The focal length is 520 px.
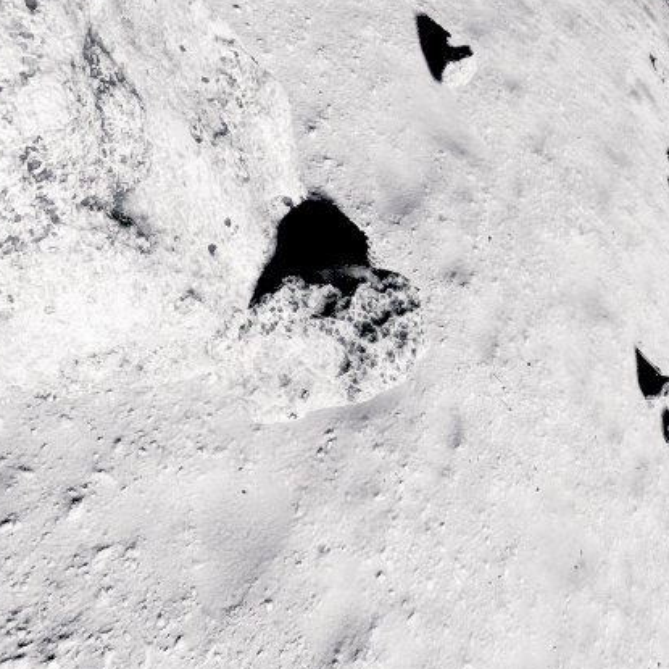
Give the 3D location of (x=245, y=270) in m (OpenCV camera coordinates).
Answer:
(-0.74, -0.55, 4.41)

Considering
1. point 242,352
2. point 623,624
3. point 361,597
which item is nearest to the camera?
point 242,352

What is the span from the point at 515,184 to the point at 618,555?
586 centimetres

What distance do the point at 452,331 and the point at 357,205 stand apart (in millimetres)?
1961

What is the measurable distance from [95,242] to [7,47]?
42.8 inches

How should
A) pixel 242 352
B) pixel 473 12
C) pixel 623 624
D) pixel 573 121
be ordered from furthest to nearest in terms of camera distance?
pixel 573 121 → pixel 473 12 → pixel 623 624 → pixel 242 352

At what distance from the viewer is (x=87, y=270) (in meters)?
3.24

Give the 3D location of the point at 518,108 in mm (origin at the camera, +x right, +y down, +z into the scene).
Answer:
(3228, -3941, 8691)

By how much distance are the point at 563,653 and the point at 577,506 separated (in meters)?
1.82

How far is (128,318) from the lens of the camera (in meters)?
3.55

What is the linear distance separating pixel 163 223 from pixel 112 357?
103 cm

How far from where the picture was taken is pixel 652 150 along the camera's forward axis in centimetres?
1249

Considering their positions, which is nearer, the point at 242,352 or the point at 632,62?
the point at 242,352

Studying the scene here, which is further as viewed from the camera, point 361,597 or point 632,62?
point 632,62

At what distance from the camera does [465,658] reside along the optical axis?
5.34m

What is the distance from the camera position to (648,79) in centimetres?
1365

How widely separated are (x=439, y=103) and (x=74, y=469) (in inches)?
257

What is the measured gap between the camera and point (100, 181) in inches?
129

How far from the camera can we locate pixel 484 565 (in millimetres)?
5814

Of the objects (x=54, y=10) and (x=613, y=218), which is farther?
(x=613, y=218)

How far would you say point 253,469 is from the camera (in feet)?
14.9

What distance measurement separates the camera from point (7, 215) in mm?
2795

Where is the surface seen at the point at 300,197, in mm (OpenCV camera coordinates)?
(-337, -1441, 5391)
